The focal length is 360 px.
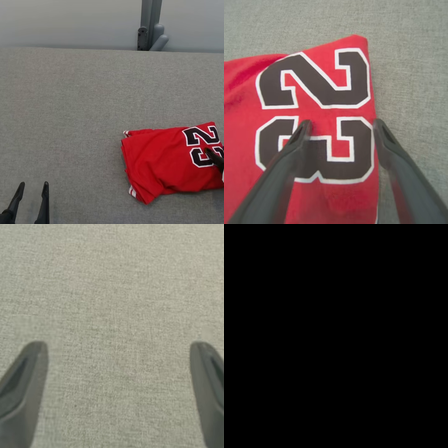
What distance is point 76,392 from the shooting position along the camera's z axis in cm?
20.5

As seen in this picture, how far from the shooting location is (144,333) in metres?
0.24

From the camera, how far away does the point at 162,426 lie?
0.20m

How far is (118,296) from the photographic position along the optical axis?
0.27 meters

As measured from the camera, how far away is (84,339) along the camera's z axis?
234 mm

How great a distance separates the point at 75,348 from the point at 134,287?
82 millimetres

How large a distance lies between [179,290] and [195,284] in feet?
0.06

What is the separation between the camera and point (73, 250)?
0.32 metres

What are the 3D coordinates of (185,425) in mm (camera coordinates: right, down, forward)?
(41, 50, 199)

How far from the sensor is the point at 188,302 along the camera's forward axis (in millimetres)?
275

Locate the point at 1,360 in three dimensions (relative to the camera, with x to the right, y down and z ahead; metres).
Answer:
(-0.067, 0.015, 0.214)

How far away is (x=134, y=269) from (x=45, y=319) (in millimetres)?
98

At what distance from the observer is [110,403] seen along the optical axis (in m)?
0.20

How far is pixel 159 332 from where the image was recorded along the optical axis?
24.7 centimetres

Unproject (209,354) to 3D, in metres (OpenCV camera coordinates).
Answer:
(0.027, 0.005, 0.098)
